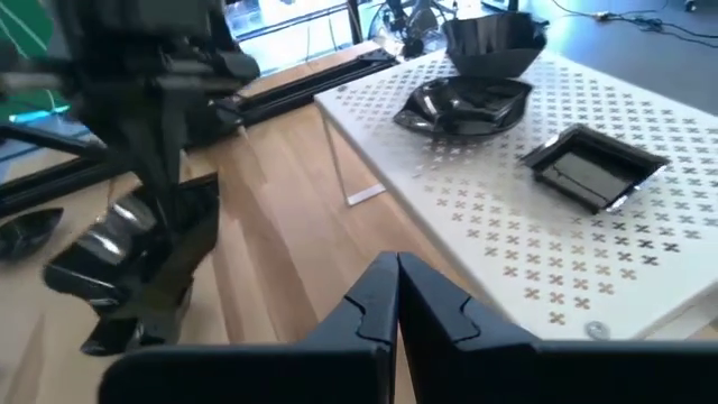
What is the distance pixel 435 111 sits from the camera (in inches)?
10.90

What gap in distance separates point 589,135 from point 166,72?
0.288 meters

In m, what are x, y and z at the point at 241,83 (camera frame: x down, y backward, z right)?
(-0.097, -0.298, -0.102)

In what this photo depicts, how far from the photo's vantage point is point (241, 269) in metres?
0.421

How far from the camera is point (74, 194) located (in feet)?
1.888

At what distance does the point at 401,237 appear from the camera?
0.424 metres

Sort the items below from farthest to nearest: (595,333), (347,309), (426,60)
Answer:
(426,60)
(595,333)
(347,309)

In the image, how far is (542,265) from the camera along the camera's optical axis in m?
0.196

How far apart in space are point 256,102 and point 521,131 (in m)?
0.527

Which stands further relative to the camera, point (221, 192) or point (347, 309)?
point (221, 192)

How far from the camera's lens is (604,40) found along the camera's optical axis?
2.470 m

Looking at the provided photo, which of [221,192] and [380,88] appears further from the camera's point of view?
[221,192]

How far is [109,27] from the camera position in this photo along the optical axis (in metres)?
0.212

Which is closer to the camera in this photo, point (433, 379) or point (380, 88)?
point (433, 379)

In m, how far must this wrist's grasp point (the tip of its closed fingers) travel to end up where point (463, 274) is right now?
0.108

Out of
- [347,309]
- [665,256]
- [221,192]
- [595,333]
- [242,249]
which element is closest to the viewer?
[347,309]

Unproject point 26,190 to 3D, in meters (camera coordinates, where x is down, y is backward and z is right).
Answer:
(-0.018, -0.570, -0.540)

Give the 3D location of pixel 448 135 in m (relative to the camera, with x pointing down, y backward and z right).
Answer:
(-0.047, -0.258, 0.058)

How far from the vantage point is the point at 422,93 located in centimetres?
29.1

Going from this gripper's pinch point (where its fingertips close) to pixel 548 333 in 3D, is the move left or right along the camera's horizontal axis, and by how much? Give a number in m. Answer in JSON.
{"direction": "right", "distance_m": 0.075}

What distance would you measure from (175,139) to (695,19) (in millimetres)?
3483

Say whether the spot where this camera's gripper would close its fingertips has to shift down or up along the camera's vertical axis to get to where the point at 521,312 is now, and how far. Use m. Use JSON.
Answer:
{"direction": "down", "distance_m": 0.037}

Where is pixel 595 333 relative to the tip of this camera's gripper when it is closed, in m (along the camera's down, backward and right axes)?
(0.043, -0.057, 0.096)

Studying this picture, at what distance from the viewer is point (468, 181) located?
0.252 meters

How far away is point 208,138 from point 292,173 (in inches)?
7.82

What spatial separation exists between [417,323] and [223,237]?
429 mm

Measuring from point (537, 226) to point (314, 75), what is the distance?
61.2 centimetres
